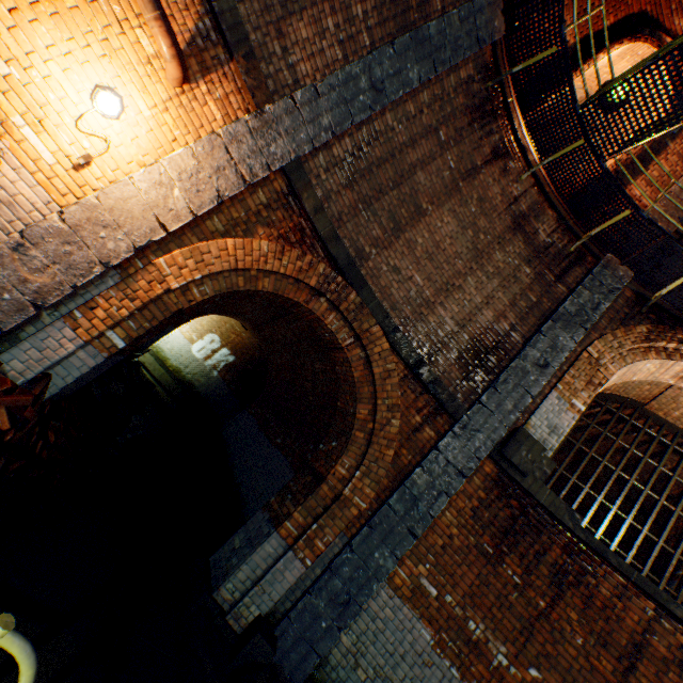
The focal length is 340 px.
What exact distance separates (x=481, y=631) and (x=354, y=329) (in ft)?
15.1

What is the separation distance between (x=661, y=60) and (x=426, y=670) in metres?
9.26

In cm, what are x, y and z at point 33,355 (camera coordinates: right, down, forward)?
(-332, 16, 368)

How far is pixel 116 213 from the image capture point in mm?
3709

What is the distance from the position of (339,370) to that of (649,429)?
822 centimetres

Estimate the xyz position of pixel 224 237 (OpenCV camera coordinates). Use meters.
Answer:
(-1.57, -1.39, 4.57)

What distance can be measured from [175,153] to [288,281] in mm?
2065

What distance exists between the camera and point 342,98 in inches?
189

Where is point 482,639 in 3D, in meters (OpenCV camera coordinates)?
(1.93, 4.08, 4.67)

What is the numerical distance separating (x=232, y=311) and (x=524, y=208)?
10.3m

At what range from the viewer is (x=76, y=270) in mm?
3646

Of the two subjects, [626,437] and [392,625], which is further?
[626,437]

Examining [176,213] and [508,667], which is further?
[508,667]

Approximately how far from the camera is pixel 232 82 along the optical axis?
13.5ft

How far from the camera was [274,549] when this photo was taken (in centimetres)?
486

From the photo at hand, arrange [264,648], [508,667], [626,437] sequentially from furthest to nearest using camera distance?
[626,437] > [508,667] > [264,648]

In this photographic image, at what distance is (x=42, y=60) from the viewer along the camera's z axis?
3.13 m

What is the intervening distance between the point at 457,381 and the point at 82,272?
18.3 feet

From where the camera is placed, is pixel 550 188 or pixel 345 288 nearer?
pixel 345 288

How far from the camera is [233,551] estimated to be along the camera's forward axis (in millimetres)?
5121

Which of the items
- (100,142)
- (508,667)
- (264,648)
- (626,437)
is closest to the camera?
(100,142)

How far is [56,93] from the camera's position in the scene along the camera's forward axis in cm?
327

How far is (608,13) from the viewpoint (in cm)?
710
